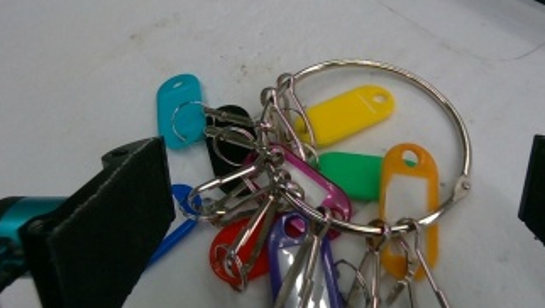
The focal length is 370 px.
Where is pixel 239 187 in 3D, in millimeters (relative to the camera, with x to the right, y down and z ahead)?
(-12, 12, 137)

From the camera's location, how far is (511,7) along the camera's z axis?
0.187 metres

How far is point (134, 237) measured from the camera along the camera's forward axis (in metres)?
0.078

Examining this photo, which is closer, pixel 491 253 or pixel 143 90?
pixel 491 253

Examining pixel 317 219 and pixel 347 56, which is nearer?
pixel 317 219

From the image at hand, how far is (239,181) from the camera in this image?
0.447 feet

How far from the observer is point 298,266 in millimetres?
121

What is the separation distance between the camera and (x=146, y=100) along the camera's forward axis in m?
0.185

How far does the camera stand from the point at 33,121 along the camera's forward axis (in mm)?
188

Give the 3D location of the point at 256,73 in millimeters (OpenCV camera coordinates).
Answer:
(-8, -41, 186)

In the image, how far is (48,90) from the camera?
0.198 metres

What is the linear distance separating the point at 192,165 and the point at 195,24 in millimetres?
95

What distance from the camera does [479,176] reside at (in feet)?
0.458

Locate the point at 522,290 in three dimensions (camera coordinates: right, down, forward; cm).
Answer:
(8.3, 4.6, 11.7)

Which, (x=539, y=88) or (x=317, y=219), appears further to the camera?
(x=539, y=88)

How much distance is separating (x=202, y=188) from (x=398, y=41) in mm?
124

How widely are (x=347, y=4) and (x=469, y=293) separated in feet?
0.527

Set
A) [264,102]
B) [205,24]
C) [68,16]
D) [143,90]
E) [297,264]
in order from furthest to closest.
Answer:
1. [68,16]
2. [205,24]
3. [143,90]
4. [264,102]
5. [297,264]

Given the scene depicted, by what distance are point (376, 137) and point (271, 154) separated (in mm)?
49

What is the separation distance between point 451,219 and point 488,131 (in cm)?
4.6

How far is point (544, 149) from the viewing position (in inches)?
3.17

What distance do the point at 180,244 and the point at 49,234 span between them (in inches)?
3.47

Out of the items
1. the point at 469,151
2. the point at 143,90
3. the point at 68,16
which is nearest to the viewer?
the point at 469,151
